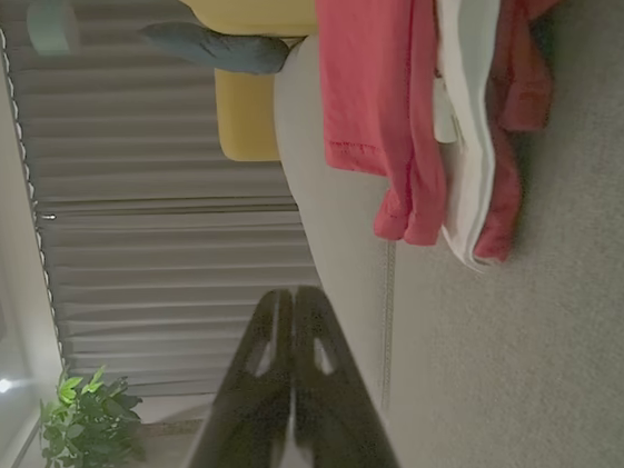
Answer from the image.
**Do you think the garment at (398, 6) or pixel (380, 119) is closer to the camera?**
The garment at (398, 6).

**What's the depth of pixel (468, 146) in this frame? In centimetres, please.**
20.7 cm.

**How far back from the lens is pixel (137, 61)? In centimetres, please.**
359.6 cm.

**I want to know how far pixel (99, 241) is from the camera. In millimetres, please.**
3931 mm.

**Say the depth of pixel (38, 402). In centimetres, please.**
427.3 cm.

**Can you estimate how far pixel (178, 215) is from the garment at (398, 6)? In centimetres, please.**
384.6 cm.

